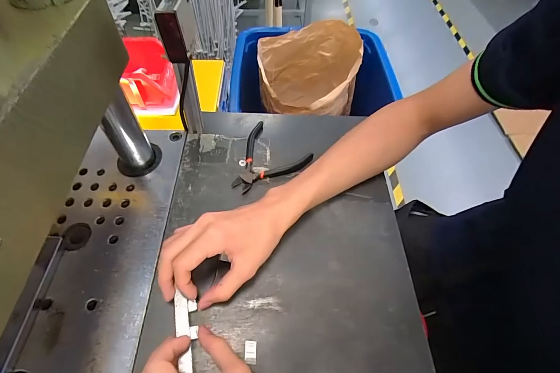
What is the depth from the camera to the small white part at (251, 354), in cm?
30.0
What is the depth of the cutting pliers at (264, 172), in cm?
43.3
